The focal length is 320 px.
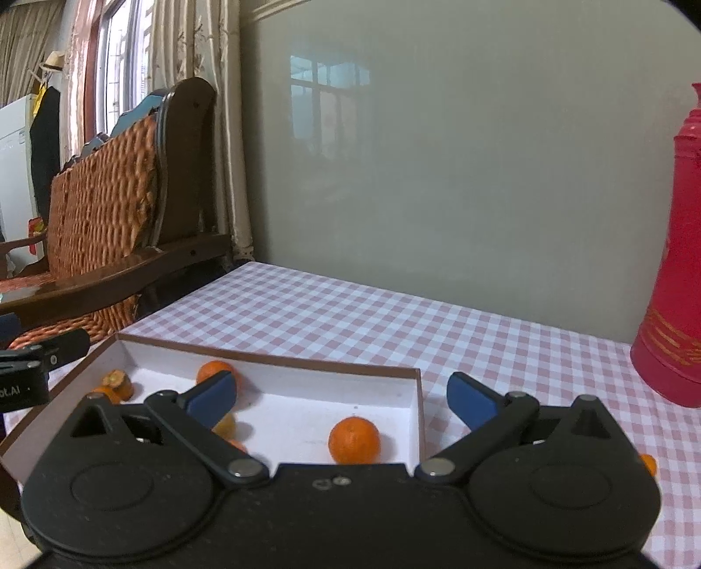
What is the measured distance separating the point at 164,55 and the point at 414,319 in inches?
31.67

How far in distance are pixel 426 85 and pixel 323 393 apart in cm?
43.0

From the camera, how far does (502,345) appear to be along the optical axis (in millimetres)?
354

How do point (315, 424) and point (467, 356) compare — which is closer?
point (315, 424)

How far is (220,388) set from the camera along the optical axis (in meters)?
0.109

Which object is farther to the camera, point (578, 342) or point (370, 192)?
point (370, 192)

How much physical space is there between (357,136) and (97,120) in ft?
5.794

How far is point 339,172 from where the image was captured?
0.524m

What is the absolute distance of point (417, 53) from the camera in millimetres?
373

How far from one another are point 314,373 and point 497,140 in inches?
14.83

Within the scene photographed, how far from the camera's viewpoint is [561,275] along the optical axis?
385 mm

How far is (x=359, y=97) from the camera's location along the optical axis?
45.0 centimetres

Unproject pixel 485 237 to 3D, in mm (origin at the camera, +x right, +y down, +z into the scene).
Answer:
(206, -85, 433)

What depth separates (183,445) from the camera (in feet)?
0.206

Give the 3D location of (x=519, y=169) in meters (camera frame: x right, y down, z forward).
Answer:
(0.238, -0.172, 0.369)

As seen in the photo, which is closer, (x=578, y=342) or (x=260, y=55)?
(x=578, y=342)

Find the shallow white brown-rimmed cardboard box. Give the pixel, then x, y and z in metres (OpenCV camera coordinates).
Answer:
(281, 361), at (-0.053, 0.056, 0.275)

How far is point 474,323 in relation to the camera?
0.402 meters
